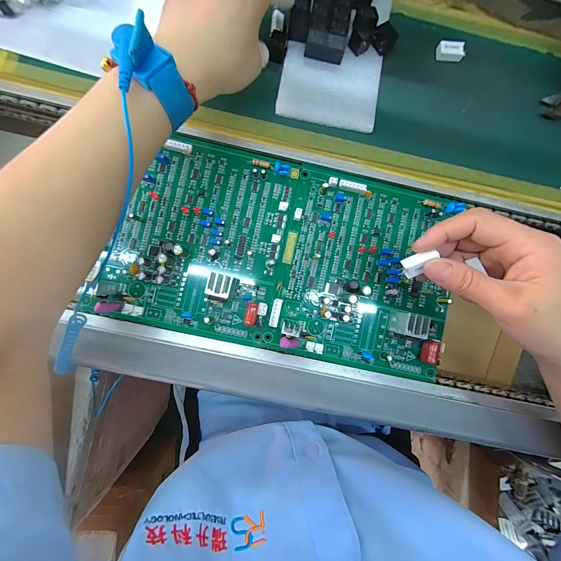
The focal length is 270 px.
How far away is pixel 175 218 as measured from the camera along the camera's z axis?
0.27m

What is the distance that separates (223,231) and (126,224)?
0.308ft

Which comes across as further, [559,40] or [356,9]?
[559,40]

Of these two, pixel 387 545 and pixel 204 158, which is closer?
pixel 387 545

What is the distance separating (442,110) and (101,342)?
41.0 cm

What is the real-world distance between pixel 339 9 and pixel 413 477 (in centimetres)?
42.3

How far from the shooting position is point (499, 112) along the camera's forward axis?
28.4 cm

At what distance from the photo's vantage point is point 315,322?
26.8 centimetres

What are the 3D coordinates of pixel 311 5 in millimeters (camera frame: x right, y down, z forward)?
(30, -262, 255)

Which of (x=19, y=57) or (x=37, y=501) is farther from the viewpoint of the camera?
(x=19, y=57)

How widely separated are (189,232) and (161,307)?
78 millimetres

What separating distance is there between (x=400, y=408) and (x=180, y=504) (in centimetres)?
20.2

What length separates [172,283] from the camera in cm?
26.2

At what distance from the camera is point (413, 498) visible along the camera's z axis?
197 millimetres

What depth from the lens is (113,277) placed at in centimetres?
26.1

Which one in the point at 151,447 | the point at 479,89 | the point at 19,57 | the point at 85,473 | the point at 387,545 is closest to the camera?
the point at 387,545

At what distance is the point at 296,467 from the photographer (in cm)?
21.1

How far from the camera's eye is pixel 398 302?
272 millimetres

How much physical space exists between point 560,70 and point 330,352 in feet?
1.28

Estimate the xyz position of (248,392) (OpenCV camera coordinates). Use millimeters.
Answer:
(-31, 109, 260)

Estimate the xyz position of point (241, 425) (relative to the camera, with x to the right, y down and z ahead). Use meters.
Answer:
(-0.050, 0.182, 0.337)

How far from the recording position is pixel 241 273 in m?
0.27

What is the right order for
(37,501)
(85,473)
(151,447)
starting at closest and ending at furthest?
(37,501) → (85,473) → (151,447)
